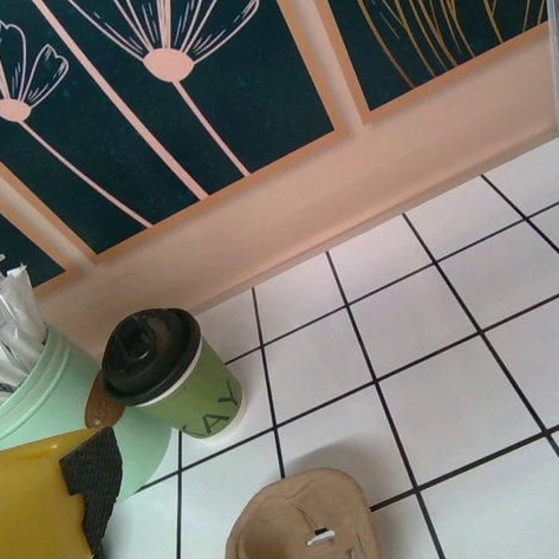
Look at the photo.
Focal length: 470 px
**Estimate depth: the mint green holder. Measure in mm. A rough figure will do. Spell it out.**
Three hundred fifty-three millimetres

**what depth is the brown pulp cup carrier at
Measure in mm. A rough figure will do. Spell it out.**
Three hundred thirty-one millimetres

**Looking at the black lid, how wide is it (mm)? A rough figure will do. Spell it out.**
Eighty-four millimetres

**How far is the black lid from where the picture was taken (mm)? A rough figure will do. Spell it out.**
Three hundred sixty-six millimetres

